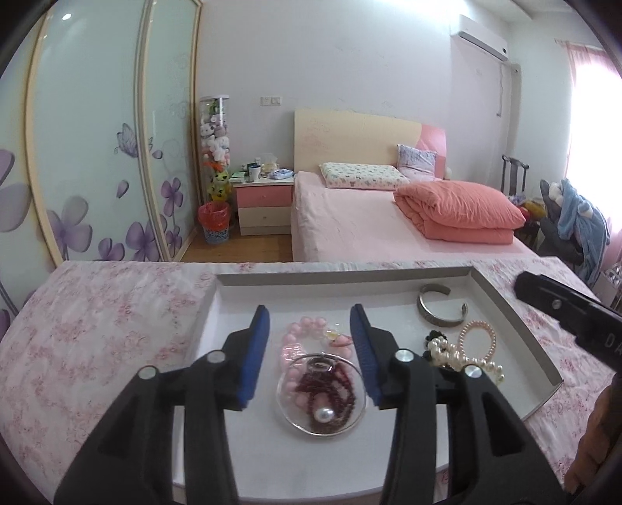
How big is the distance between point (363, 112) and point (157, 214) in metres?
1.821

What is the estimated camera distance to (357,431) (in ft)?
0.443

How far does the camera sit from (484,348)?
0.189 m

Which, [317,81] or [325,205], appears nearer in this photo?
[325,205]

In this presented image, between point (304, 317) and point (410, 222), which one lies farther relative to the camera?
point (410, 222)

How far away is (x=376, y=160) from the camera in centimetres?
196.1

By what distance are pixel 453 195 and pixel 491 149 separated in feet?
6.497

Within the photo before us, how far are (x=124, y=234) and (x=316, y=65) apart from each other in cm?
189.8

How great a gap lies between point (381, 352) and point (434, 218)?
43.47 inches

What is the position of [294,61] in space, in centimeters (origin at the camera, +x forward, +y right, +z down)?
(152.7, -12.8, -161.4)

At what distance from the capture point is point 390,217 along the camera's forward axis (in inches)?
49.39

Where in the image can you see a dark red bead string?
[334,387]

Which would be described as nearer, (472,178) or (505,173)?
(505,173)

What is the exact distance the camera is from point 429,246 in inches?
39.92

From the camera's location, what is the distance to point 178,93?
4.247ft

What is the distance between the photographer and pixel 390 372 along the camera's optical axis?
7.2 cm

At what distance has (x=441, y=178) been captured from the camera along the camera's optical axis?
202.9 centimetres

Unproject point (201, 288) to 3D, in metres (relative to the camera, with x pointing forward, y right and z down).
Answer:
(0.269, -0.133, 0.043)
